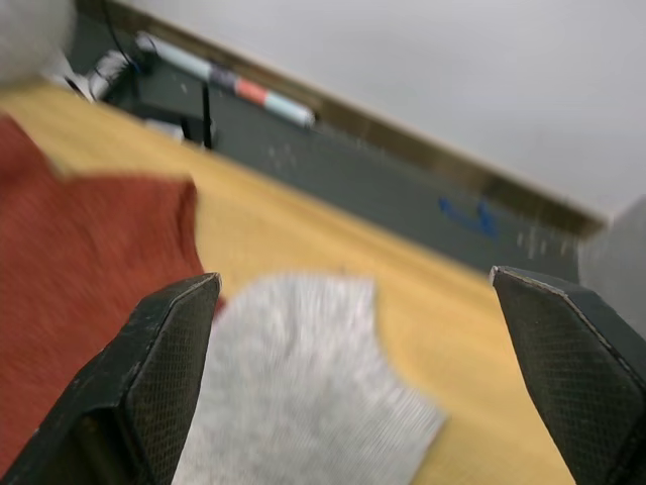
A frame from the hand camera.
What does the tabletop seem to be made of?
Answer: Light wood or wood-look laminate
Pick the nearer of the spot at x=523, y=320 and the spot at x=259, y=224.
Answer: the spot at x=523, y=320
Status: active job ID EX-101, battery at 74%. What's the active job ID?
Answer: The active job ID is EX-101.
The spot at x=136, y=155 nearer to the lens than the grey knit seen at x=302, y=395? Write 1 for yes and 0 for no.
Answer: 0
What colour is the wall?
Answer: The wall is a pale grey or off-white.
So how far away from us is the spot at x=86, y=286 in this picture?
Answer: 6.8in
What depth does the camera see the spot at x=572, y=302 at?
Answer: 2.9in
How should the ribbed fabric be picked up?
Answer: Pinch a raised fold gently and lift slowly so the fabric doesn't snag or stretch.
